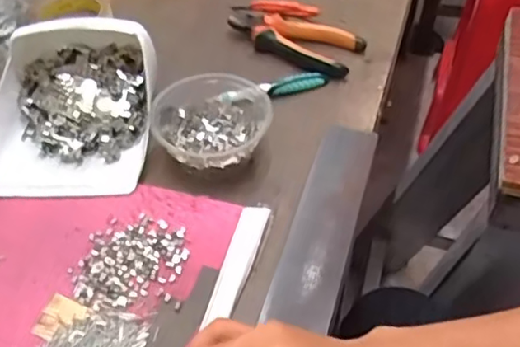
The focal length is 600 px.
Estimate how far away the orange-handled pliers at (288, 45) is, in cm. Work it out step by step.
Opposite edges: (231, 9), (363, 53)
Physical size across the line of sight ~ 15.3 cm
Size in pixels = sqrt((363 - 231)**2 + (53 - 9)**2) = 139 px
Depth = focal length * physical size / size in pixels = 600 * 15.3 / 139 = 66.0 cm
